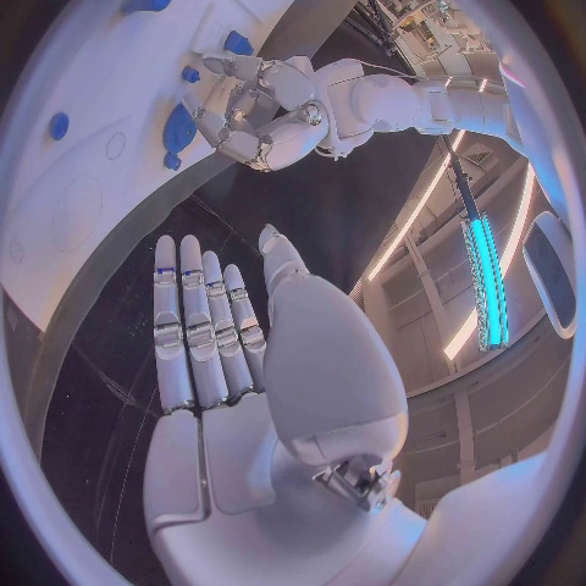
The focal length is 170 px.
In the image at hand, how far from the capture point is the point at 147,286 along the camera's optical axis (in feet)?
1.932

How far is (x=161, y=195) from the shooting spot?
0.723 ft

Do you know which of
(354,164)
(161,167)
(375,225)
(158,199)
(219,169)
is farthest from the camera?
(375,225)

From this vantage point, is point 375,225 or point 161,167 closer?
point 161,167

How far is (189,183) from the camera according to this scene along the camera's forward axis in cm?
29.2

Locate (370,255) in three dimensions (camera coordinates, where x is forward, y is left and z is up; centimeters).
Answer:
(113.3, -62.3, 21.8)

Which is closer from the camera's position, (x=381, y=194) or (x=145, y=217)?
(x=145, y=217)

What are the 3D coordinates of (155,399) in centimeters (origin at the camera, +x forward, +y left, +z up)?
(52.0, 57.3, -37.6)

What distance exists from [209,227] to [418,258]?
2.635 metres

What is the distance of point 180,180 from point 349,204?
94.9cm

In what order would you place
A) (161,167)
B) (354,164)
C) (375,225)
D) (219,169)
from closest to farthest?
1. (161,167)
2. (219,169)
3. (354,164)
4. (375,225)

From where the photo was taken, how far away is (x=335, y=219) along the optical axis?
98.9 centimetres

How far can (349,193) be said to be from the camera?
896mm

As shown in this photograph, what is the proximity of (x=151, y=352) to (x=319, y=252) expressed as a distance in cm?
107.4

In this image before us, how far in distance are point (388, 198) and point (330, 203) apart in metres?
0.416

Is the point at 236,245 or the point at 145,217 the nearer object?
the point at 145,217

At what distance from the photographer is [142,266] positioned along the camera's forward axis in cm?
58.6

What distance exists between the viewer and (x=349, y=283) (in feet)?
4.214

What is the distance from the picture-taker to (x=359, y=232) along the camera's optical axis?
1042mm

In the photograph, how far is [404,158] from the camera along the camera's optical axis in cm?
74.3

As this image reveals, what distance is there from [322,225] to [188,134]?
0.940 meters

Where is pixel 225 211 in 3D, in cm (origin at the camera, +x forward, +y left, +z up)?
(92.1, 38.2, 39.4)

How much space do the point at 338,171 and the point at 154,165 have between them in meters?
0.926
